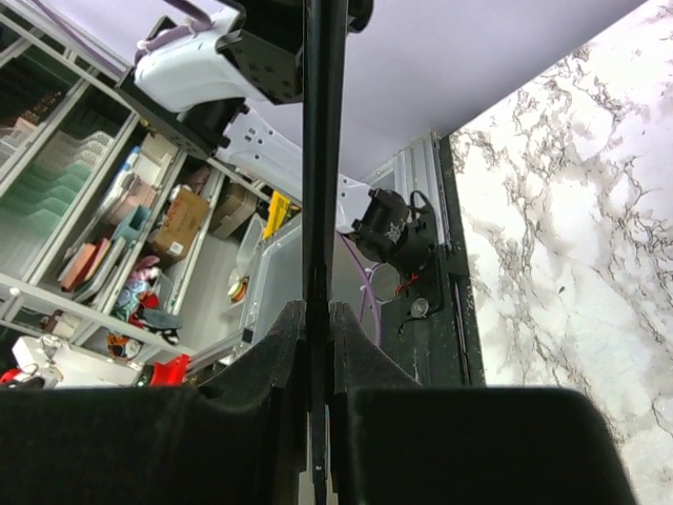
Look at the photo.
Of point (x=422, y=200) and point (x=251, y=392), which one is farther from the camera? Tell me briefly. Point (x=422, y=200) is further away.
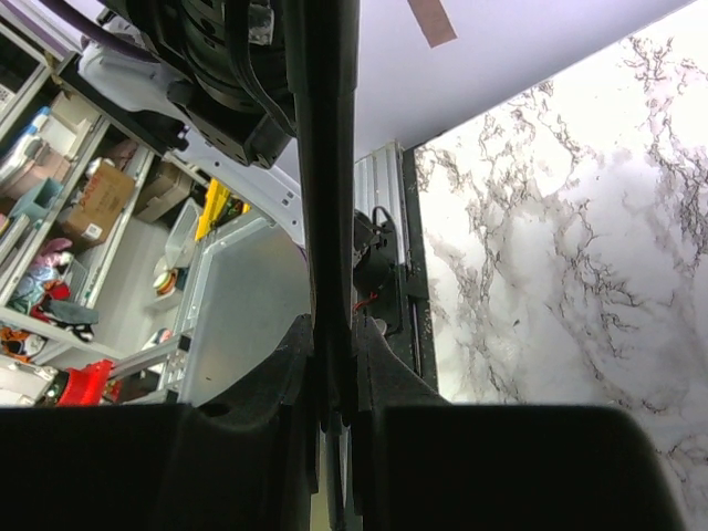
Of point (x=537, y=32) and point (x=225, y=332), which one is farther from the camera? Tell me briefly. Point (x=225, y=332) is further away.
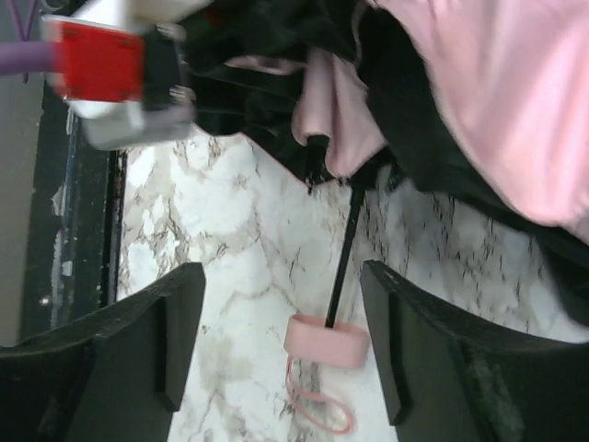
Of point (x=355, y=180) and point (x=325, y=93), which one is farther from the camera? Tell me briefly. Point (x=355, y=180) is further away.
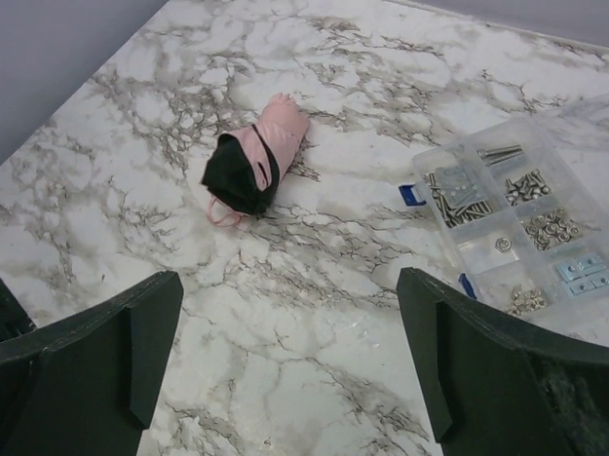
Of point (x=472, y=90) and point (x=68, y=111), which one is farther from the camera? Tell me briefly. Point (x=68, y=111) is further away.
